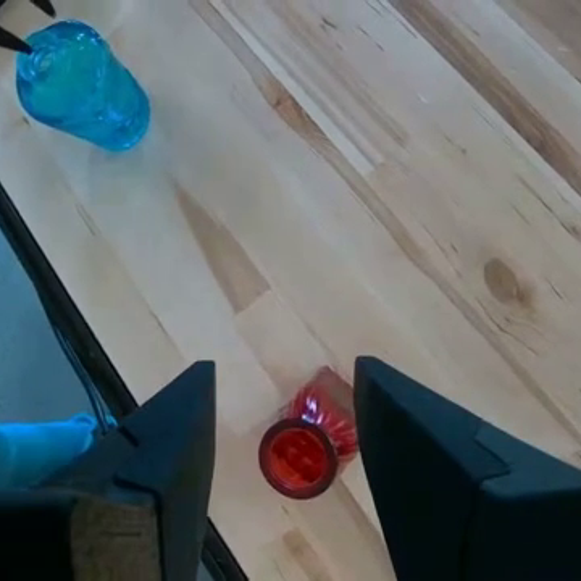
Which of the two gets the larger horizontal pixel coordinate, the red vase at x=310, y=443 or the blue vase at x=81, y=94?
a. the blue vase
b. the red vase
b.
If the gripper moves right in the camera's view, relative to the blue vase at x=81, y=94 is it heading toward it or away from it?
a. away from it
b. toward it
a.
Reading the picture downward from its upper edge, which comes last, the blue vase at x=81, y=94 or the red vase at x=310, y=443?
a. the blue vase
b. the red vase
b.
